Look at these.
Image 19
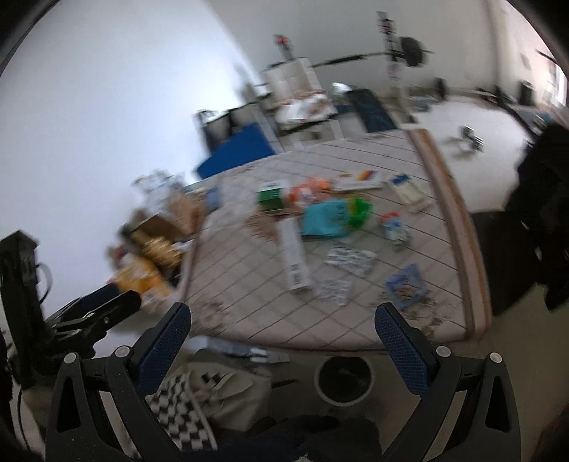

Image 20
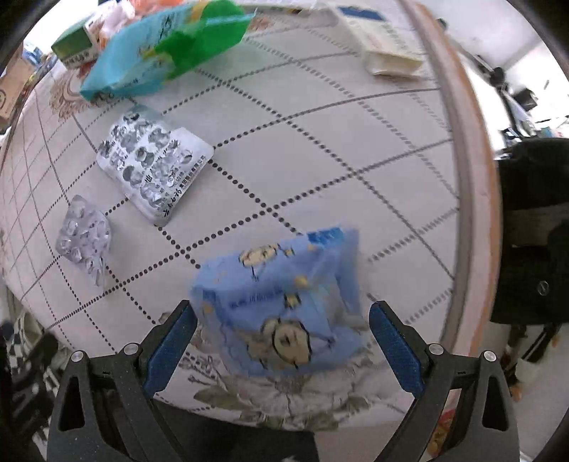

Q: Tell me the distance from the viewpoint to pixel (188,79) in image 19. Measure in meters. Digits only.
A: 1.075
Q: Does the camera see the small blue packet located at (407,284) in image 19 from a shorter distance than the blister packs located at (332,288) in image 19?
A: Yes.
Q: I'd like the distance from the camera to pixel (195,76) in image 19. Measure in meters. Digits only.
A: 1.134
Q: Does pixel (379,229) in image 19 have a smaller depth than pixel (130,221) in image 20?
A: No.
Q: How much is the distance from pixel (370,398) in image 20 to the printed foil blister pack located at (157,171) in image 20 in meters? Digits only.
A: 0.238
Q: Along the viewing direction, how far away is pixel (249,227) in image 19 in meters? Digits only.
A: 0.713
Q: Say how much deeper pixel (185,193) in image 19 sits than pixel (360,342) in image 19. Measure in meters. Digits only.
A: 0.434
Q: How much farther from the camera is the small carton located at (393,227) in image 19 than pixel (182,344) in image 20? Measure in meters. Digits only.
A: 0.414
